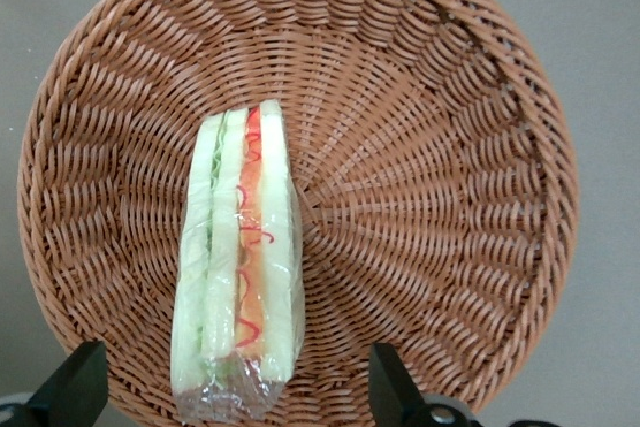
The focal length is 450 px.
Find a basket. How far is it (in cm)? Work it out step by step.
Location: (446, 154)
Opposite edges: (40, 306), (548, 83)
Apparent size = √((548 − 40)² + (306 − 83)²) = 555 px
Real size ≈ 29.1 cm
Distance from the camera = focal length × real size ÷ apparent size = 450 × 29.1 ÷ 555 = 23.6 cm
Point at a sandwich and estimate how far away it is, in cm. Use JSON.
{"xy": [240, 258], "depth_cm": 19.0}
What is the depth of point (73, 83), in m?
0.236
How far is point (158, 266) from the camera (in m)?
0.288
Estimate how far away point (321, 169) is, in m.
0.267
